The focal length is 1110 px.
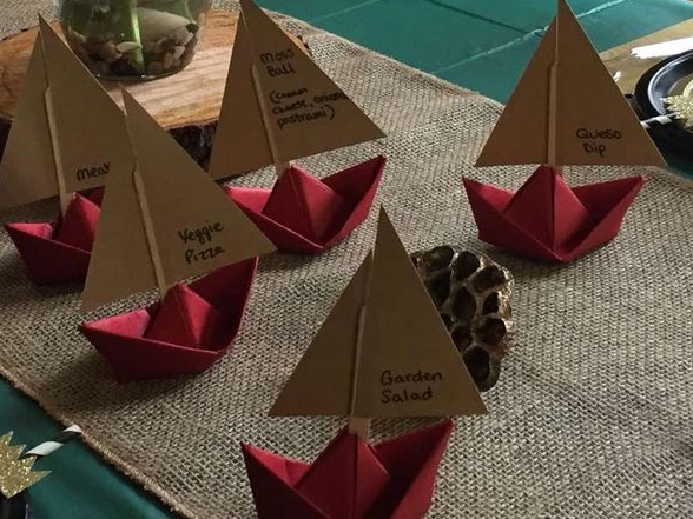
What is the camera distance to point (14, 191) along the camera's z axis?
92 cm

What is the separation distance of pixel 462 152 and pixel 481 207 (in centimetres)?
20

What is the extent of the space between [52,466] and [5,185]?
0.94 feet

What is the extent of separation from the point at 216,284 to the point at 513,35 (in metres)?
0.67

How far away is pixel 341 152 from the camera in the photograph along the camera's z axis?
3.77ft

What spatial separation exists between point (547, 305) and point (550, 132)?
146mm

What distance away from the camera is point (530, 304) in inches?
35.7

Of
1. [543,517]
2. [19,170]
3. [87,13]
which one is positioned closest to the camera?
[543,517]

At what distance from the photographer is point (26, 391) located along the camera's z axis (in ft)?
2.63

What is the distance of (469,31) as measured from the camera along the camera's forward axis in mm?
1404

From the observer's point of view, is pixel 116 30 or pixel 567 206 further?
pixel 116 30

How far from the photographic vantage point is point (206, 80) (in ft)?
3.85

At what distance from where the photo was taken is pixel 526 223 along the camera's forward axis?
0.96m

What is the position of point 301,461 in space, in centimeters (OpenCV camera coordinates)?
(-3, 13, 71)

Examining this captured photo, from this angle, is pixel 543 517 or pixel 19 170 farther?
pixel 19 170

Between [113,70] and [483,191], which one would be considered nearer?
[483,191]

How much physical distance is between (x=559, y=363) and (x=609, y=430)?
0.08 meters

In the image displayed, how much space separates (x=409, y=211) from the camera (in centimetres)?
105

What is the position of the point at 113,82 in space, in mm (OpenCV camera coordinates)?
(-246, -187, 1174)

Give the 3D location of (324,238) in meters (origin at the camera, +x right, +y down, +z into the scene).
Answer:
(-0.02, -0.02, 0.98)

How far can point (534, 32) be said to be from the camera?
1394 mm

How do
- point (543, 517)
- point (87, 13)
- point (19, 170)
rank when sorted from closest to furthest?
point (543, 517) → point (19, 170) → point (87, 13)

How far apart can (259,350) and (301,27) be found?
664 millimetres
